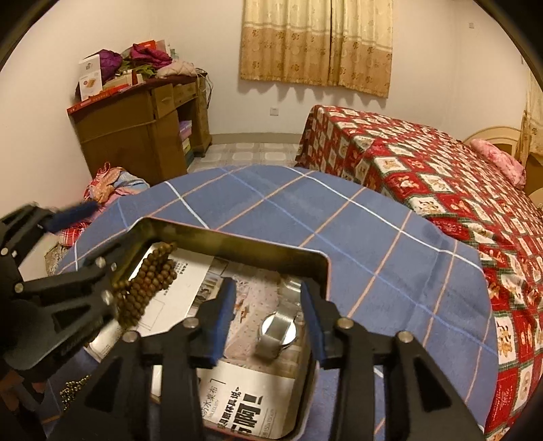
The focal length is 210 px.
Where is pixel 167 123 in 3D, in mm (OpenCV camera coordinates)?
(-547, -602, 955)

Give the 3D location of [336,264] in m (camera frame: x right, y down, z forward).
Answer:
(0.078, 0.036, 0.216)

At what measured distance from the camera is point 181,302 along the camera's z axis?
0.178m

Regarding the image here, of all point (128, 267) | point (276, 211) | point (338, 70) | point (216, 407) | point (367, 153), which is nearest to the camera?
point (216, 407)

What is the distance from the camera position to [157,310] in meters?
0.169

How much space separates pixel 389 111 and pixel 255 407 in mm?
2576

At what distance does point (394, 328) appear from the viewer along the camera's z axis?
6.16 inches

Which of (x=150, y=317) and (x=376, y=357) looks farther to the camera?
(x=150, y=317)

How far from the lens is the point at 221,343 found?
0.078 metres

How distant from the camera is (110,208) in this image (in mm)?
271

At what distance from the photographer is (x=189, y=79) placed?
1.122m

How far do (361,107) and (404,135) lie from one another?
1415 mm

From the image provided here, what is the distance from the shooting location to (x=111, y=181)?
0.853m

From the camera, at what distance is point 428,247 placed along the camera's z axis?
8.41 inches

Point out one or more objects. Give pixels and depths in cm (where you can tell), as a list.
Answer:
- bead bracelet [146, 284]
- watch [278, 333]: 14.1 cm
- tin [237, 242]: 18.8 cm

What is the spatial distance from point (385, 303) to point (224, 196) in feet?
0.812

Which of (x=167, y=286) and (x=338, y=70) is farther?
(x=338, y=70)

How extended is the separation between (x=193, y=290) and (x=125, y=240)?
0.088 m
